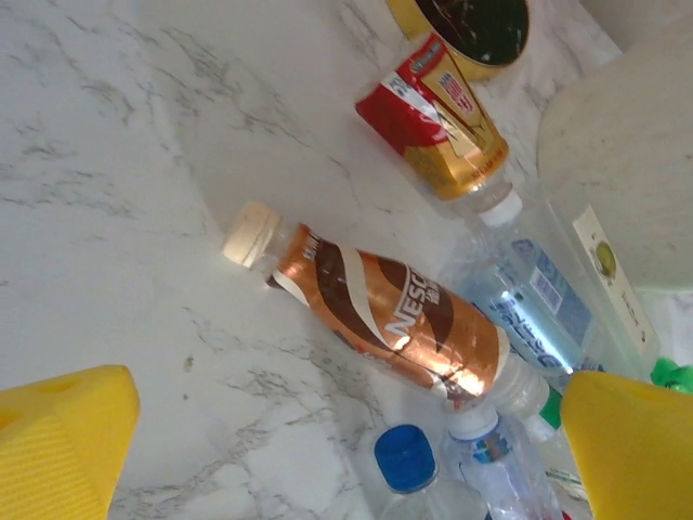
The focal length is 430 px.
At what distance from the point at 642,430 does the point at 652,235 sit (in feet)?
1.021

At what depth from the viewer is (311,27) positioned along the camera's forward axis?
0.911 feet

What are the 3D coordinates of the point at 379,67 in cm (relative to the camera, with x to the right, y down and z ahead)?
(2.5, -13.7, 30.4)

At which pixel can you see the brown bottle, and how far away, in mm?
(390, 325), 212 mm

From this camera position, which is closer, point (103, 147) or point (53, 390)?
point (53, 390)

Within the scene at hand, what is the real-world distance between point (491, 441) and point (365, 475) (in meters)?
0.077

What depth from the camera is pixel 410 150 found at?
268 millimetres

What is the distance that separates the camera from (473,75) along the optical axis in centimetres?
34.3

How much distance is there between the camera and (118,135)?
0.209 metres

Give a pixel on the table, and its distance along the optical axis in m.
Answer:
(119, 141), 0.209 m

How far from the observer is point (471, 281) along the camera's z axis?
0.285 m

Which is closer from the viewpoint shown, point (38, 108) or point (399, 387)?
point (38, 108)

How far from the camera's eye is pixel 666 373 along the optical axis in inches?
15.07

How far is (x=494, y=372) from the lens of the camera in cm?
23.0

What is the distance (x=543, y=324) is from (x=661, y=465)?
0.725 feet

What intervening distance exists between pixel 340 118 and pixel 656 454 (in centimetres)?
25.1

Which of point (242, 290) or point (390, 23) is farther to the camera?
point (390, 23)

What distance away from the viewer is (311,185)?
0.858 feet

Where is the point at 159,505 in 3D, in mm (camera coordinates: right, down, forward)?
(-86, 115, 195)
